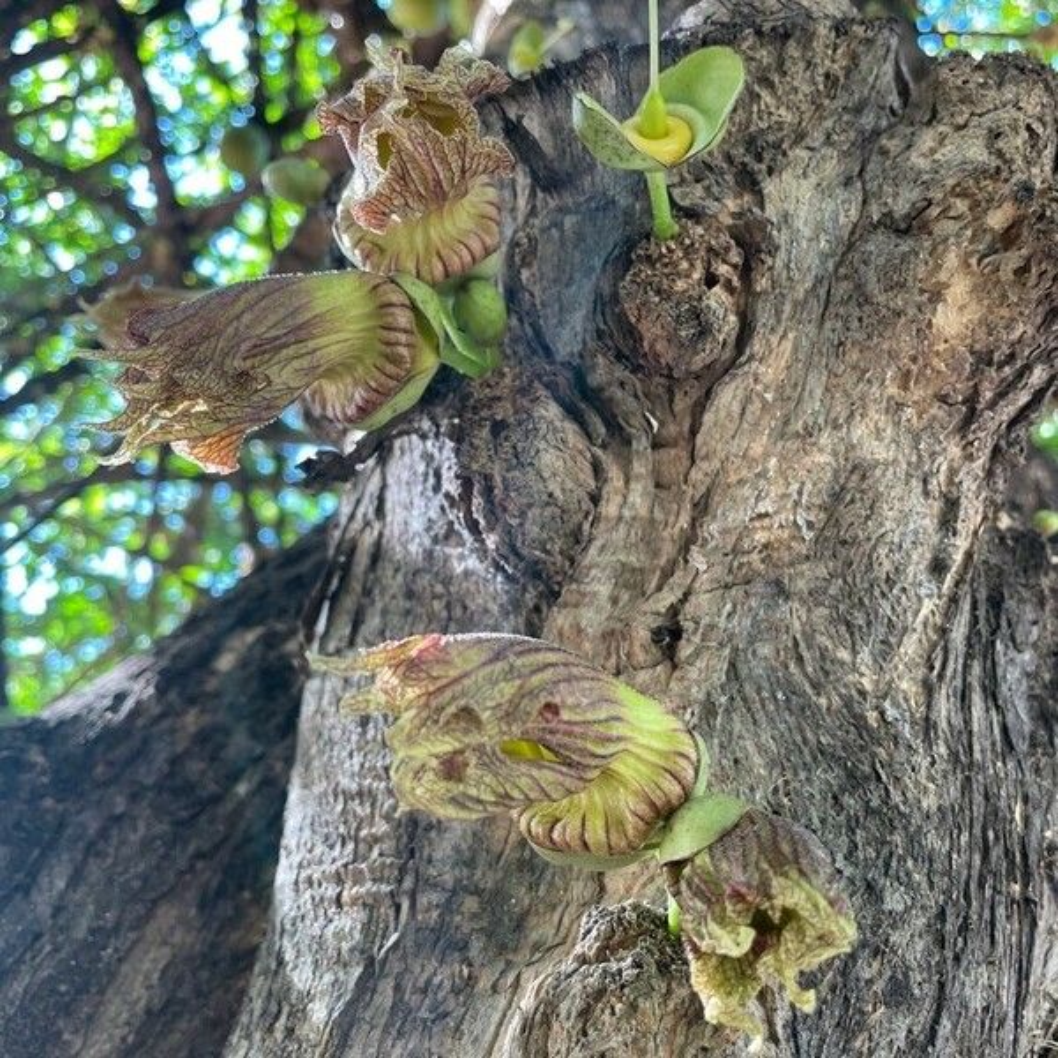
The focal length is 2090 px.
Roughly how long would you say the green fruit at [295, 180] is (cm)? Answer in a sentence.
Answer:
It's 2.6cm long.
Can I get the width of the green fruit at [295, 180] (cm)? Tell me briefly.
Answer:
1.7cm
